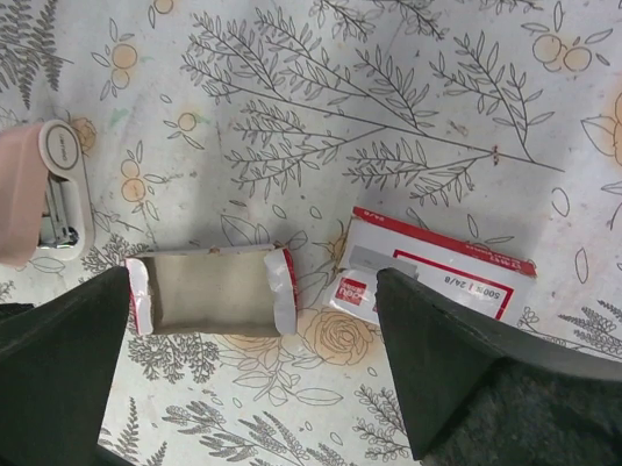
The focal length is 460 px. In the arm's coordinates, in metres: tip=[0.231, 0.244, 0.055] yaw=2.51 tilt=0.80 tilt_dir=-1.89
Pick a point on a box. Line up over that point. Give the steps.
Box: at (228, 291)
Where the gripper would land: (282, 257)
Gap right in the image ≈ -0.029 m
Gap up in the image ≈ -0.018 m
Image right, in the arm's axes = (cos(yaw), sin(yaw)) = (cos(2.51), sin(2.51)) = (-0.807, 0.590)
Image up, in the arm's axes = (-sin(yaw), cos(yaw)) = (-0.590, -0.807)
Move = gap right × image right + gap up × image up = -0.029 × (-0.807, 0.590) + (-0.018) × (-0.590, -0.807) = (0.034, -0.003) m
Goal = tip + move = (0.231, 0.244) + (0.034, -0.003) = (0.265, 0.241) m
Length of the move = √(0.034² + (-0.003)²) = 0.034 m
Already lined up (within 0.02 m)? 0.034 ≥ 0.02, so no
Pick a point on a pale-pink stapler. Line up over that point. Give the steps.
Pale-pink stapler: at (31, 212)
Where the gripper would land: (282, 257)
Gap right in the image ≈ -0.101 m
Gap up in the image ≈ 0.019 m
Image right, in the arm's axes = (cos(yaw), sin(yaw)) = (cos(2.51), sin(2.51)) = (-0.807, 0.590)
Image up, in the arm's axes = (-sin(yaw), cos(yaw)) = (-0.590, -0.807)
Move = gap right × image right + gap up × image up = -0.101 × (-0.807, 0.590) + 0.019 × (-0.590, -0.807) = (0.070, -0.075) m
Goal = tip + move = (0.231, 0.244) + (0.070, -0.075) = (0.301, 0.169) m
Length of the move = √(0.070² + (-0.075)²) = 0.103 m
Already lined up (within 0.02 m)? 0.103 ≥ 0.02, so no
